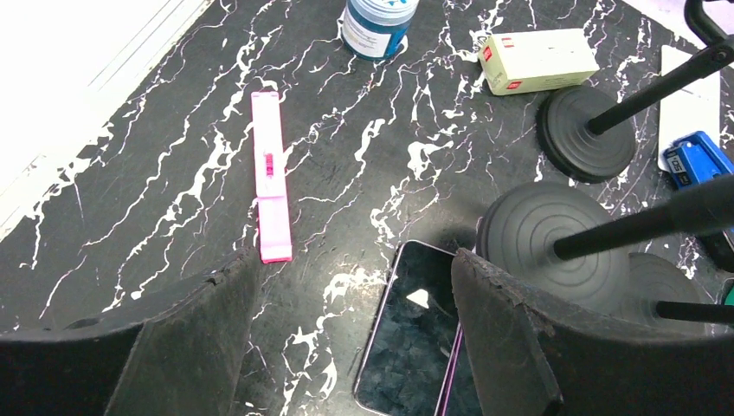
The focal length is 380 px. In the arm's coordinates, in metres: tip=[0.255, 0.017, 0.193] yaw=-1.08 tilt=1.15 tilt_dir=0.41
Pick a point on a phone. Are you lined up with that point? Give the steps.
Phone: pixel (414, 346)
Where the gripper would land if lowered straight down: (319, 287)
Error right in the picture ≈ 0.081 m
Error up in the picture ≈ -0.048 m
Picture right, in the arm's axes = (cos(yaw), sin(yaw)) = (cos(-1.08), sin(-1.08)) = (0.471, -0.882)
Picture up, in the arm's axes = (-sin(yaw), cos(yaw)) = (0.882, 0.471)
Move = error right * picture right + error up * picture up = 0.081 * (0.471, -0.882) + (-0.048) * (0.882, 0.471) = (-0.004, -0.094) m
Goal = tip + move = (0.255, 0.017) + (-0.004, -0.094) = (0.251, -0.077) m
Length of the move = sqrt((-0.004)^2 + (-0.094)^2) = 0.094 m
Lined up (within 0.02 m)? 0.094 >= 0.02, so no
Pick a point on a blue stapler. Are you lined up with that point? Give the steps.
Blue stapler: pixel (697, 160)
Where the gripper would land if lowered straight down: (319, 287)
Error right in the picture ≈ 0.395 m
Error up in the picture ≈ 0.137 m
Picture right, in the arm's axes = (cos(yaw), sin(yaw)) = (cos(-1.08), sin(-1.08)) = (0.471, -0.882)
Picture up, in the arm's axes = (-sin(yaw), cos(yaw)) = (0.882, 0.471)
Move = error right * picture right + error up * picture up = 0.395 * (0.471, -0.882) + 0.137 * (0.882, 0.471) = (0.307, -0.284) m
Goal = tip + move = (0.255, 0.017) + (0.307, -0.284) = (0.562, -0.267) m
Length of the move = sqrt(0.307^2 + (-0.284)^2) = 0.418 m
Lined up (within 0.02 m)? 0.418 >= 0.02, so no
